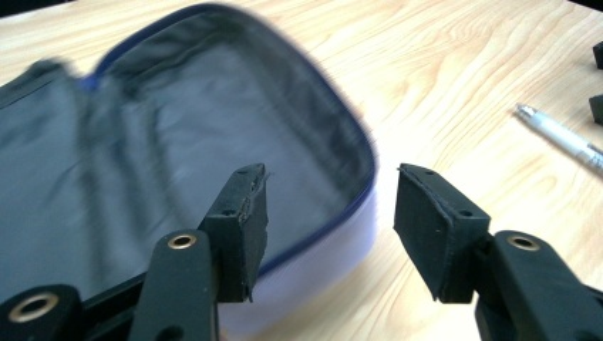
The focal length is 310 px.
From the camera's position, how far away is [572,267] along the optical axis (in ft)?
0.544

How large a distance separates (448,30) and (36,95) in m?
0.386

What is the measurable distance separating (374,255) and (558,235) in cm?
10.9

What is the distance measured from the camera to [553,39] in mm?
309

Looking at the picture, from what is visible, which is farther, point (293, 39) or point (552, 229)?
point (293, 39)

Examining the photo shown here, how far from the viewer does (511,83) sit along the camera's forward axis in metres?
0.265

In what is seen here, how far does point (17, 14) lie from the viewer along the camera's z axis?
1.094 feet

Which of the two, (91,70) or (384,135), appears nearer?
(384,135)

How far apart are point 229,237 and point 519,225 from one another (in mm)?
183

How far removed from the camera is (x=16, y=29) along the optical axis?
0.316 meters

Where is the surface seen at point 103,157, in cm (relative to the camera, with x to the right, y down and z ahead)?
(-14.2, -1.0, 21.9)

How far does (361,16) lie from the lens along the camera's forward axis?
33.6 centimetres

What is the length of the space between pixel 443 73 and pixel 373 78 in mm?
64

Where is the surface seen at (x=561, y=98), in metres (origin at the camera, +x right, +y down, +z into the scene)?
(0.214, -0.060, 0.253)

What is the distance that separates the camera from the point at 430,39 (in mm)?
308

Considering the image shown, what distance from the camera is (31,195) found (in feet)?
0.656

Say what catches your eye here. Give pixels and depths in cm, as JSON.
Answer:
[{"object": "case", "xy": [177, 142], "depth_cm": 22.5}]
